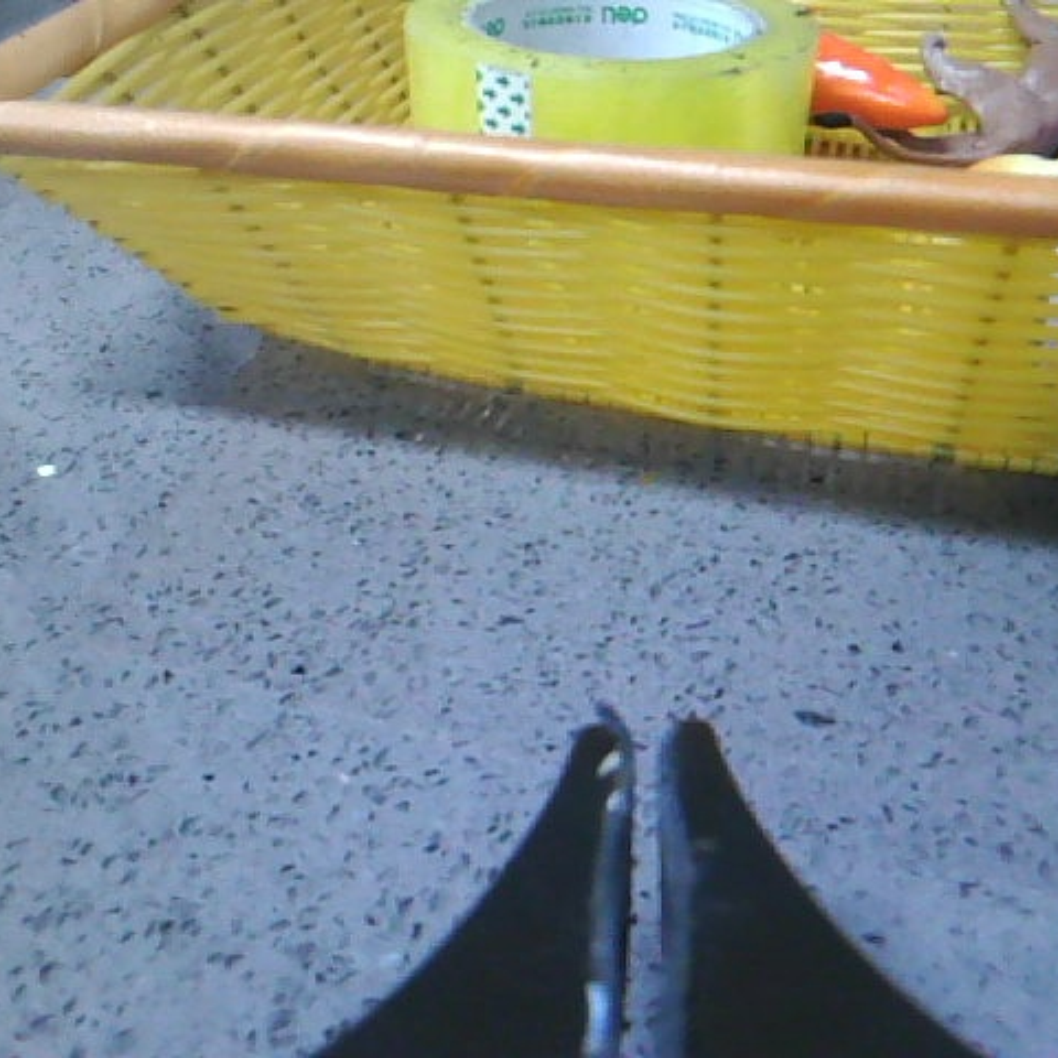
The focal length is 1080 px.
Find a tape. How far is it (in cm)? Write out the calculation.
Pixel: (633, 71)
Opposite edges: (408, 76), (810, 76)
Size in the image = 810 − 408 = 402 px
True size ≈ 10.3 cm
Depth = focal length × true size ÷ size in the image = 1080 × 10.3 ÷ 402 = 27.7 cm
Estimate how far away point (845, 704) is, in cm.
17.8
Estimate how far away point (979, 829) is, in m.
0.160
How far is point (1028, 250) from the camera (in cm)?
16.2
